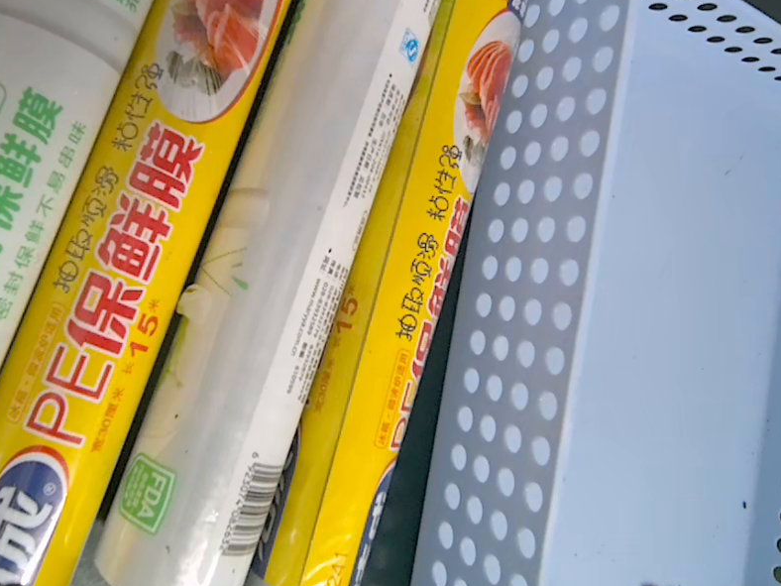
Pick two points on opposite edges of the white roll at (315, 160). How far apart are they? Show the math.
Physical size ≈ 4.4 cm
Edge pixels: (249, 138), (377, 181)
Size in pixels = √((377 − 249)² + (181 − 138)²) = 135 px
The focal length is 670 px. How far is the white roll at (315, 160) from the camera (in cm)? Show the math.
Distance = focal length × physical size / size in pixels = 670 × 4.4 / 135 = 21.8 cm
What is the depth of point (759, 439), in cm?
39.3
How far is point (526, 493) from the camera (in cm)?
25.1
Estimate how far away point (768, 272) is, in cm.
39.6
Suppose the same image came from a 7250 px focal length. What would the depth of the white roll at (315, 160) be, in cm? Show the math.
Distance = focal length × physical size / size in pixels = 7250 × 4.4 / 135 = 236.3 cm
